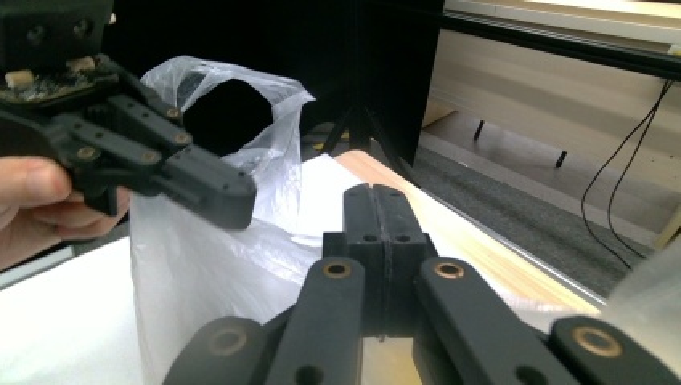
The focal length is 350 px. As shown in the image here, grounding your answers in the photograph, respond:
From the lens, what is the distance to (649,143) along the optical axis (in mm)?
1151

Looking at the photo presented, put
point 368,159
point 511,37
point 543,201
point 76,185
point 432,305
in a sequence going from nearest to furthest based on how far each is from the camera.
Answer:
point 432,305 → point 76,185 → point 368,159 → point 511,37 → point 543,201

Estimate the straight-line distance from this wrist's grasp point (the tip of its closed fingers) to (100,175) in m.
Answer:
0.11

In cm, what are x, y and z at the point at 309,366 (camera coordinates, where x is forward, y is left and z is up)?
(4.8, 0.4, -2.4)

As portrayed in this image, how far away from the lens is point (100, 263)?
47.7 cm

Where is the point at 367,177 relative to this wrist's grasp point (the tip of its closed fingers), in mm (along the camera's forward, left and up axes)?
(499, -38, 32)

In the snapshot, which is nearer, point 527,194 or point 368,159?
point 368,159

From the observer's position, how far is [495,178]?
5.524 feet

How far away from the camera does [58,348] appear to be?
38.3cm

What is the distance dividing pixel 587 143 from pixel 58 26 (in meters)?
1.55

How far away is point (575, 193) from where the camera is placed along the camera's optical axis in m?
1.56

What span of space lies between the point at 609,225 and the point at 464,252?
1.33m

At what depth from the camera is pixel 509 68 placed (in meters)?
1.39

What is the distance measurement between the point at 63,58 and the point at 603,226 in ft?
5.73

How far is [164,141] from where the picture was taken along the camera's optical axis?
16.0 centimetres

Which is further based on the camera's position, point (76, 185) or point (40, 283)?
point (40, 283)

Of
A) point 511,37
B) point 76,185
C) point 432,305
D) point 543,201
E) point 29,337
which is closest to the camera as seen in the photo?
point 432,305

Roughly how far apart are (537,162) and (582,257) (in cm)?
61.4

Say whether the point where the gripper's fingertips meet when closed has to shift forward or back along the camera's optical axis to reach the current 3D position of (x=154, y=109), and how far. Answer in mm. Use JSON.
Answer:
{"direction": "forward", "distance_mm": 61}

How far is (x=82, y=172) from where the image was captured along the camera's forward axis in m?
0.14

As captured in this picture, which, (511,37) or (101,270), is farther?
(511,37)

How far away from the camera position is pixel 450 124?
2.11m

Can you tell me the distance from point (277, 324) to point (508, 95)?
5.286ft

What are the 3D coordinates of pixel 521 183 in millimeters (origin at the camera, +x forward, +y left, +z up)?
(1643, -856, 40)

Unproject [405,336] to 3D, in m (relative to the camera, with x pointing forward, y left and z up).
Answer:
(0.078, -0.015, -0.032)

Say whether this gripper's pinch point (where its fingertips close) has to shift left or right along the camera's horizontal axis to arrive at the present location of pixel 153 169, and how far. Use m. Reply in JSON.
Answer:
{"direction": "left", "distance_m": 0.088}
